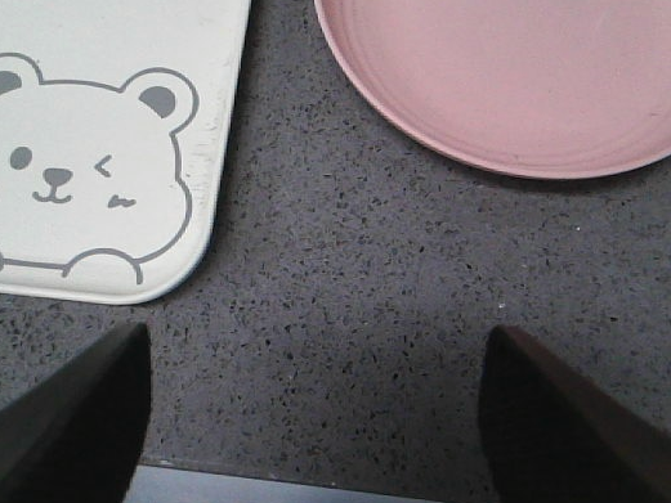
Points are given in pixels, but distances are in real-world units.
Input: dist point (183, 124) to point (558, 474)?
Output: I get 23.2 cm.
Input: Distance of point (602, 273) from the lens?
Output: Approximately 27.6 cm.
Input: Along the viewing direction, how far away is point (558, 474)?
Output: 9.1 cm.
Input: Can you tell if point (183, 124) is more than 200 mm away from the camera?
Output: yep
